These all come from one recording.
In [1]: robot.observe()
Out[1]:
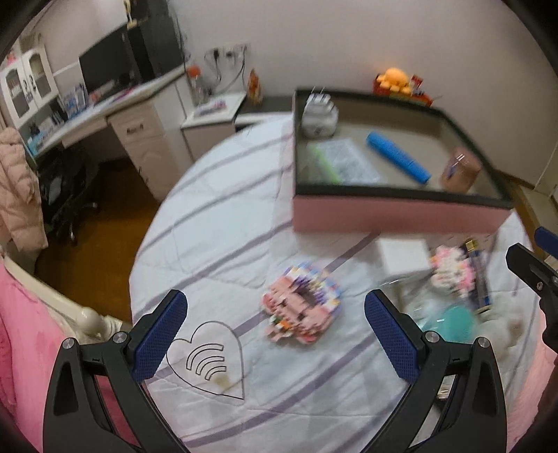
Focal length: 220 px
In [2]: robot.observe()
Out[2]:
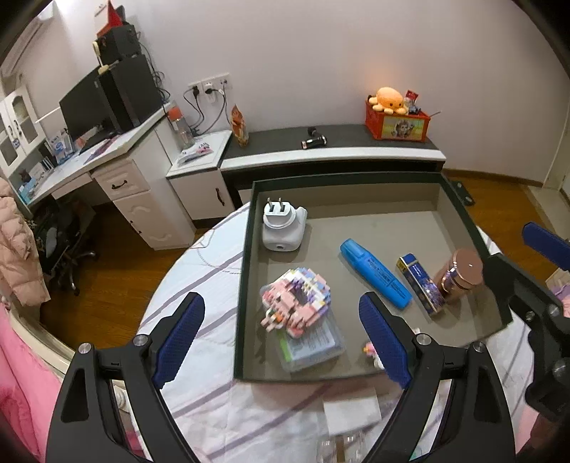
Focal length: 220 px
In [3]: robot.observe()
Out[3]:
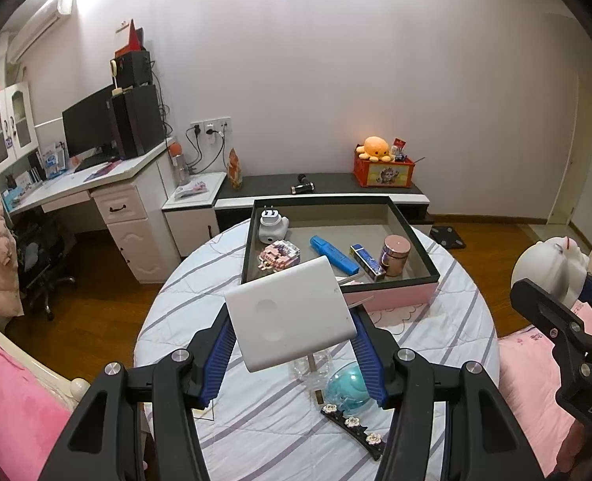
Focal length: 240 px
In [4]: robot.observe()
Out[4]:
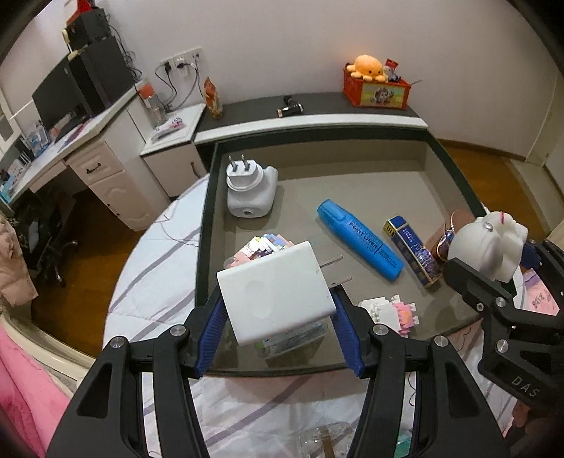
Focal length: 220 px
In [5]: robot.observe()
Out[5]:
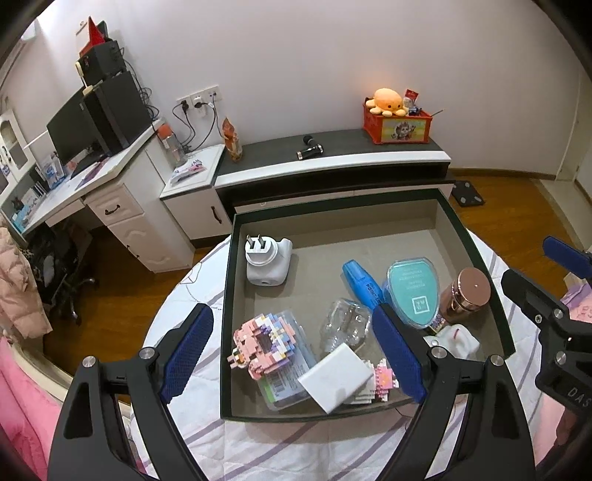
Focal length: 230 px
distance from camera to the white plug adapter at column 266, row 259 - 241 mm
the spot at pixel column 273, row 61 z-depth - 838 mm
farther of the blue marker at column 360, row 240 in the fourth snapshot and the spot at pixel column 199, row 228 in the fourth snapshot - The spot at pixel column 199, row 228 in the fourth snapshot
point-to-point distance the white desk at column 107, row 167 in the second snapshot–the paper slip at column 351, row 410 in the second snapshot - 1125 mm
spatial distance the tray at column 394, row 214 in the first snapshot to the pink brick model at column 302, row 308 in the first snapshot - 114 mm
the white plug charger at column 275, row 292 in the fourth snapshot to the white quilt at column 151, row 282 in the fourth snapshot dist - 181 mm
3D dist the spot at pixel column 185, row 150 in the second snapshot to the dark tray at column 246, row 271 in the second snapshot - 1134 mm
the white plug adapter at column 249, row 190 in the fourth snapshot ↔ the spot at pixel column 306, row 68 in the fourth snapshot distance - 1112 mm
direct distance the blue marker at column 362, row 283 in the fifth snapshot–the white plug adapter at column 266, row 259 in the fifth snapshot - 106 mm
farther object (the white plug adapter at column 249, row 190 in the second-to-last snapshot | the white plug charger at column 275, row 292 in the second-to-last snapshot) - The white plug adapter
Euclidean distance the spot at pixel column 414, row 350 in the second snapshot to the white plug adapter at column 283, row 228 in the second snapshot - 193 mm
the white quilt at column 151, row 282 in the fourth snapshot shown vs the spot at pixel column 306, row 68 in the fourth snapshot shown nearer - The white quilt at column 151, row 282 in the fourth snapshot shown
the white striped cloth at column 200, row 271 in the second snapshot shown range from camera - 273 mm
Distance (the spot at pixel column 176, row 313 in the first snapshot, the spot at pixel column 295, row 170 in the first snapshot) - 131 mm
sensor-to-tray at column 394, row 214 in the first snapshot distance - 168 mm
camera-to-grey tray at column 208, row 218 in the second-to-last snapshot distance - 182 mm
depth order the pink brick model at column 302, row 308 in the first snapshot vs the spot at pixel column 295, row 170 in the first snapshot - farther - The spot at pixel column 295, row 170 in the first snapshot
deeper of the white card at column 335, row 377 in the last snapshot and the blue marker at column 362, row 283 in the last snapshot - The blue marker
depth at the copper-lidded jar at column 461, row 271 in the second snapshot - 160 mm
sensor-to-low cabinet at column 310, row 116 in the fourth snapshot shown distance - 881 mm
